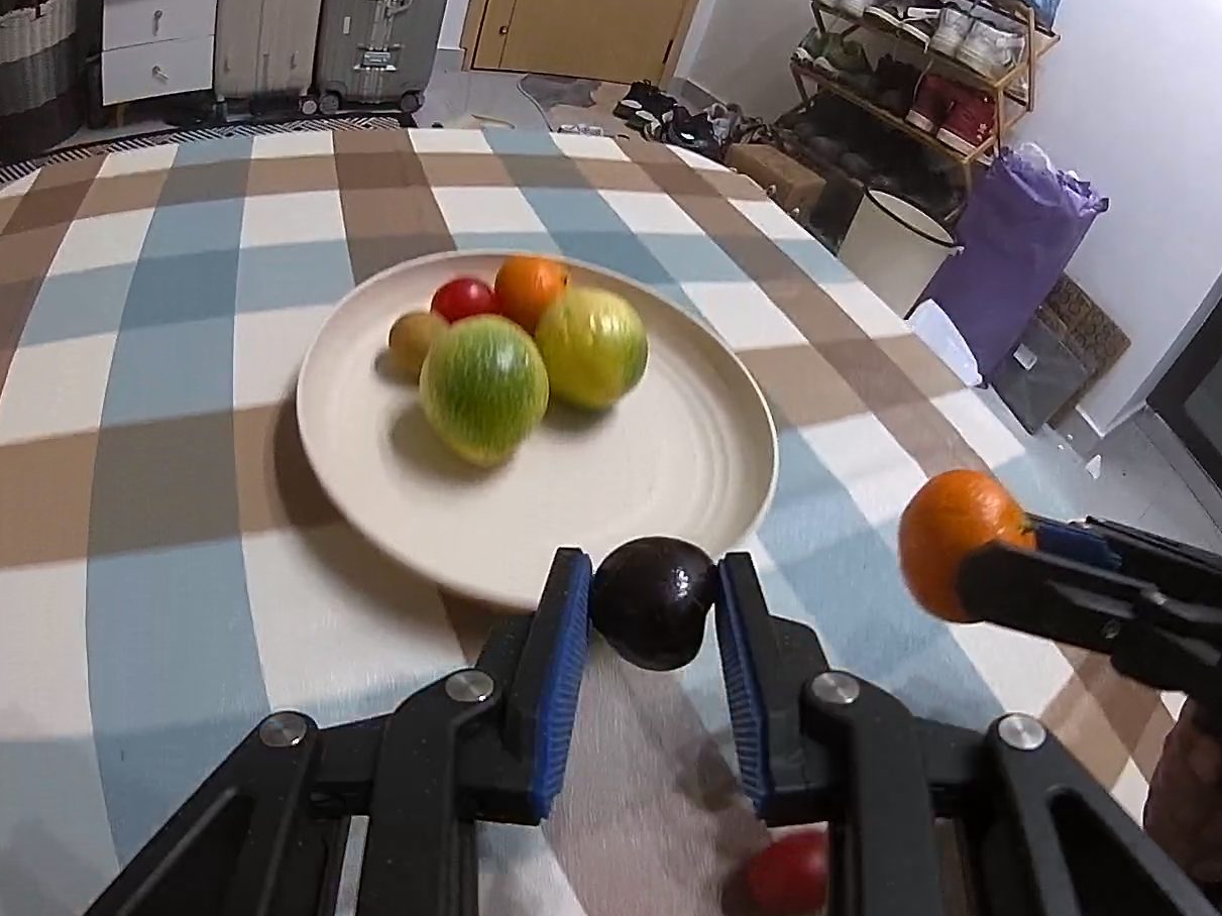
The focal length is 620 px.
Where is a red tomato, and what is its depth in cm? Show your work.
Position in the image: (465, 297)
Edges: (431, 306), (492, 291)
Apparent size = sqrt((492 - 431)^2 + (306 - 291)^2) = 63 px
Real size: about 2.8 cm
Depth = focal length * real size / apparent size = 620 * 2.8 / 63 = 27.6 cm
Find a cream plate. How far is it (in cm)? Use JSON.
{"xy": [683, 456], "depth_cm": 27.3}
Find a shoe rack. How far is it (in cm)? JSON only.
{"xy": [1014, 88], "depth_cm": 122.4}
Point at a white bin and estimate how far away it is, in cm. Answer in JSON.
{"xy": [897, 247], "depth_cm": 123.2}
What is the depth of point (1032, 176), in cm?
113.0
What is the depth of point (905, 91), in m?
1.394
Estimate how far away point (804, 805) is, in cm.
6.7
